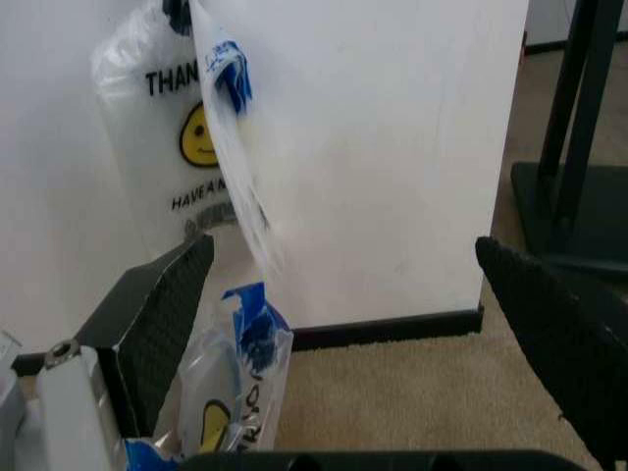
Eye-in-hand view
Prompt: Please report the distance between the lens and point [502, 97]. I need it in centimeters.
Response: 53 cm

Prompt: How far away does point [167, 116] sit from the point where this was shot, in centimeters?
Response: 50 cm

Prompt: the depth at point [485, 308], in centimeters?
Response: 76 cm

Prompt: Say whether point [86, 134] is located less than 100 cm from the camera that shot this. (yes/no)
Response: Yes

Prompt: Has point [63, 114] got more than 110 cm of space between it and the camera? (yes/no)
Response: No

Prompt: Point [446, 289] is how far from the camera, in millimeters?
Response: 682 mm

